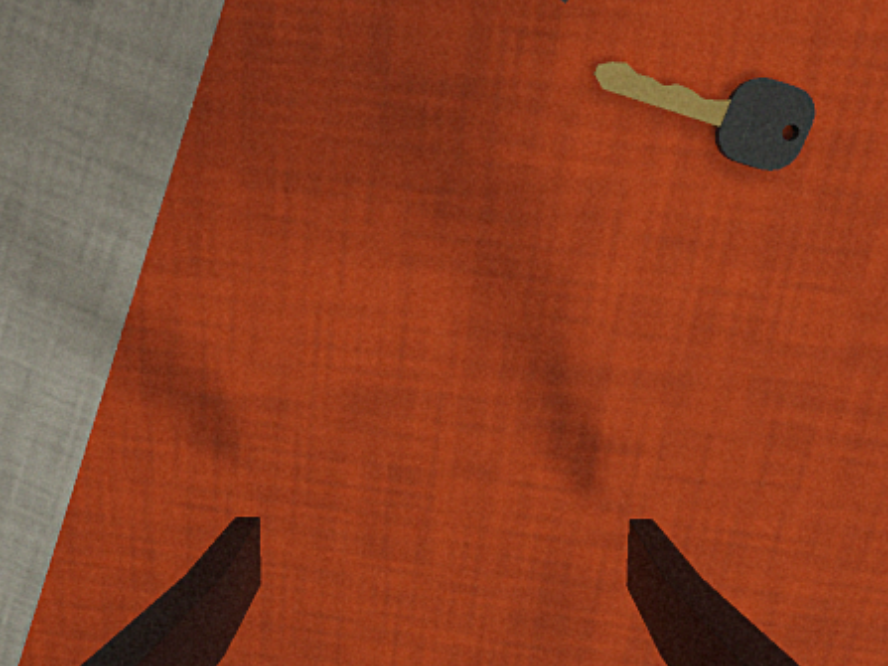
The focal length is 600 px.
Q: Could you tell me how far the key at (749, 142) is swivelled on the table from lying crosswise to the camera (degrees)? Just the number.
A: 17
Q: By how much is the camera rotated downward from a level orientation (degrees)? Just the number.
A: 71
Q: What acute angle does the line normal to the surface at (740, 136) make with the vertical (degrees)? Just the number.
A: 0
